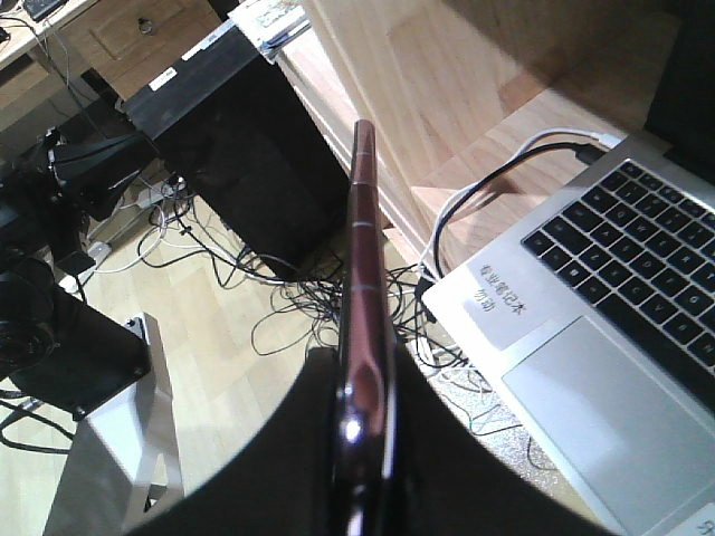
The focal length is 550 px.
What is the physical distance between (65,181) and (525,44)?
0.395 m

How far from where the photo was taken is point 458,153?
21.01 inches

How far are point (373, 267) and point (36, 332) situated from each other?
0.460m

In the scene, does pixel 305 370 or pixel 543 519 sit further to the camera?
pixel 305 370

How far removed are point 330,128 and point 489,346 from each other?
1.457ft

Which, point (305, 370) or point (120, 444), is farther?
point (120, 444)

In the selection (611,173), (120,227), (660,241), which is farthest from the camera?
(120,227)

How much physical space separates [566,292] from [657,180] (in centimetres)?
11.2

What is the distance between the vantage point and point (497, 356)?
39.3cm

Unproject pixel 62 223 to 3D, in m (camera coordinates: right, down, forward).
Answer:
(-0.218, -0.021, 0.411)

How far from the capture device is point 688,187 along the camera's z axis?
0.401 m

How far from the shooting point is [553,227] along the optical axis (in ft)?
1.413

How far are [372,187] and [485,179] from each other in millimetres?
346

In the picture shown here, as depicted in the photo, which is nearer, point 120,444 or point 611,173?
point 611,173

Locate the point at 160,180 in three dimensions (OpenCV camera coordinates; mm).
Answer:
(-779, -283, 2194)

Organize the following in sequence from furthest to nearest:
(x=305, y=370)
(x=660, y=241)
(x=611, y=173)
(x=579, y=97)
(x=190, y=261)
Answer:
(x=190, y=261) > (x=579, y=97) > (x=611, y=173) > (x=660, y=241) > (x=305, y=370)

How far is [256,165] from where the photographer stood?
1.348m

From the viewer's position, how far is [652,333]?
0.357m

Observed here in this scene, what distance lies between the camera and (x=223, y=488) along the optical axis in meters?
0.066

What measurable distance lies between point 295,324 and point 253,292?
0.212 m

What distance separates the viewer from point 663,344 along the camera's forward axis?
0.351m

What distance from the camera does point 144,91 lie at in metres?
1.345

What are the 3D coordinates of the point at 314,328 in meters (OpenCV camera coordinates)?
(-0.114, 0.207, 1.472)
